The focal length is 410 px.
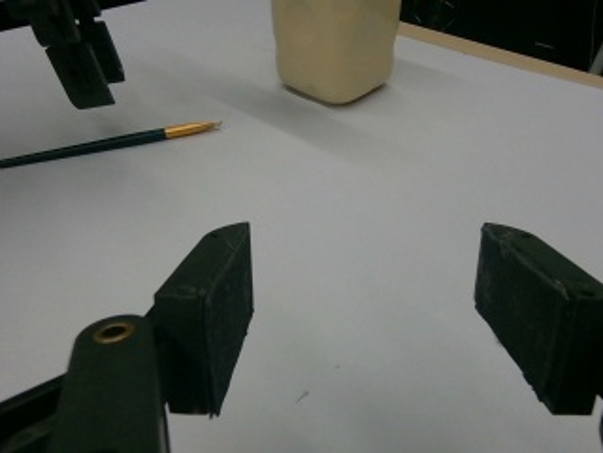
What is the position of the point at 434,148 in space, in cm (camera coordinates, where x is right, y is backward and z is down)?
(9.6, -28.8, -5.6)

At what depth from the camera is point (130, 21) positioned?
49.9 cm

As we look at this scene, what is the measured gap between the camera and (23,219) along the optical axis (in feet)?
0.804

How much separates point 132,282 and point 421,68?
32.3 cm

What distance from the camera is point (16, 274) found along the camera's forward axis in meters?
0.214

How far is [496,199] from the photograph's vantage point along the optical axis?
245mm

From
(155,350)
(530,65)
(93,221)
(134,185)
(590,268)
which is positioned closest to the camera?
(155,350)

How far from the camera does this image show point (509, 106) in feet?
1.082

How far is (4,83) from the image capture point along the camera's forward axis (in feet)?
1.233

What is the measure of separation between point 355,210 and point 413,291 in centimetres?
6.5

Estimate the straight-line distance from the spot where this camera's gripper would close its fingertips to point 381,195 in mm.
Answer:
147

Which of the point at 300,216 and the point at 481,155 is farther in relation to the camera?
the point at 481,155

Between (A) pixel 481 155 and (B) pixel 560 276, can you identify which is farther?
(A) pixel 481 155

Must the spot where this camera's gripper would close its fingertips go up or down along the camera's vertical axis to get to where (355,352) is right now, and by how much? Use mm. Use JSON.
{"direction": "down", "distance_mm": 46}

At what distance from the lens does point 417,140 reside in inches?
11.65

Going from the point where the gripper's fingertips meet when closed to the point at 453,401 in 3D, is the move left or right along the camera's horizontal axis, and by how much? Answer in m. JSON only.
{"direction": "right", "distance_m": 0.043}

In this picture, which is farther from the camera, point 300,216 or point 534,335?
point 300,216

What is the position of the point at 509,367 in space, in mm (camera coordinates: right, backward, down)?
(88, -166, 59)

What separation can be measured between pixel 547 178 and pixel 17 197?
335 millimetres

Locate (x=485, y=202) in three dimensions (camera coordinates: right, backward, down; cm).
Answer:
(11.3, -24.3, -1.4)

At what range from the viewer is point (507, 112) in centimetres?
32.3

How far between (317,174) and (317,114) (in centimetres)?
8.1

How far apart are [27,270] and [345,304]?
162 mm

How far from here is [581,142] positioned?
287mm

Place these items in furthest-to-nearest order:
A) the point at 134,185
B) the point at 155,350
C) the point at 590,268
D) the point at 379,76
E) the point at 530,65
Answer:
the point at 530,65 → the point at 379,76 → the point at 134,185 → the point at 590,268 → the point at 155,350

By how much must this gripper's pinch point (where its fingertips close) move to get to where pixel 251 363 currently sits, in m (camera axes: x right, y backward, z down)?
(-0.038, -0.062, 0.049)

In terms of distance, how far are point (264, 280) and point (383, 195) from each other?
95mm
